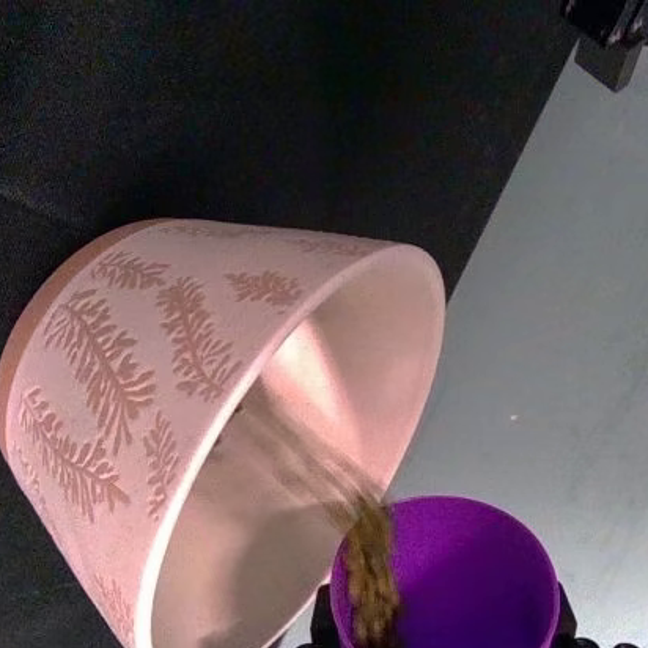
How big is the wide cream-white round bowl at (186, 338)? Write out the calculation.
Actual size ~ 10.1 cm
Edge pixels: (81, 583), (315, 233)
Apparent size = sqrt((315 - 81)**2 + (583 - 233)**2) = 421 px
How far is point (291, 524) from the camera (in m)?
0.231
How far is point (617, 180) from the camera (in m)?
0.733
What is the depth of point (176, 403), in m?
0.124
